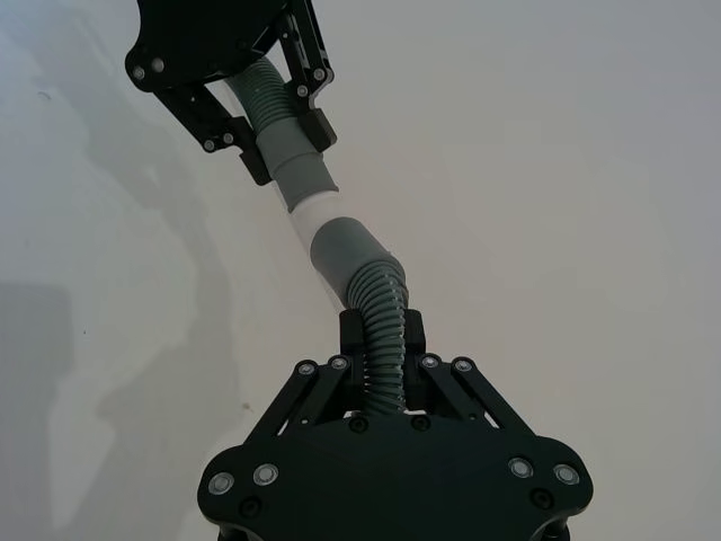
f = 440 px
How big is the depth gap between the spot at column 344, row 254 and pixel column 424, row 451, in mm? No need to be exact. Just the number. 64
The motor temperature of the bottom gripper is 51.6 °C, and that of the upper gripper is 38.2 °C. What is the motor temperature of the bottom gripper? The bottom gripper's motor temperature is 51.6 °C.
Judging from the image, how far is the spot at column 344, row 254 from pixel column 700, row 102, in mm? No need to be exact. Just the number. 574
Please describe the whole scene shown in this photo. Two black robotic grippers, one at the bottom and one at the upper left, hold ribbed grey-green hose with smooth grey end pieces. A white section shows between the grey end pieces. Behind them is a plain, pale surface with soft shadows on the left.
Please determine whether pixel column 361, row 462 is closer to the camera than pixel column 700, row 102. yep
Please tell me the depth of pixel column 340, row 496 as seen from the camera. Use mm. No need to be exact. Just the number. 105
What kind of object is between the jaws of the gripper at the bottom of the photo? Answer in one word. Hose
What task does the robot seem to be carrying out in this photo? Joining or separating hose sections
